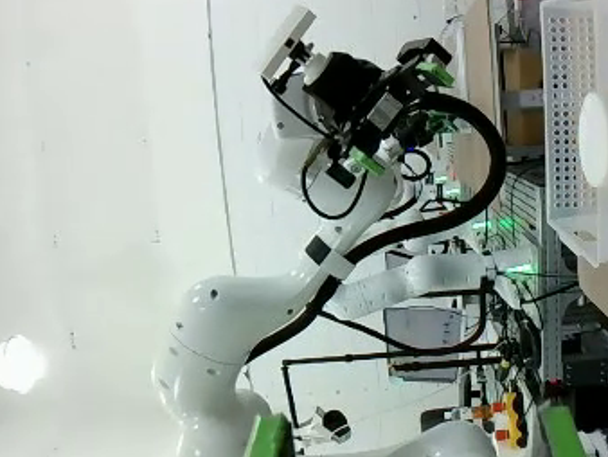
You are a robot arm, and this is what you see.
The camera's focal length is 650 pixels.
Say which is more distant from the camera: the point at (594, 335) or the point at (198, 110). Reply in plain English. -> Out of the point at (594, 335) and the point at (198, 110), the one further from the camera is the point at (198, 110).
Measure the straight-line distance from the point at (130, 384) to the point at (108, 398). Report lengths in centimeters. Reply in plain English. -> The distance from the point at (130, 384) to the point at (108, 398) is 24 centimetres.
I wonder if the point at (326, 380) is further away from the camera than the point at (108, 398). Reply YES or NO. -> NO.
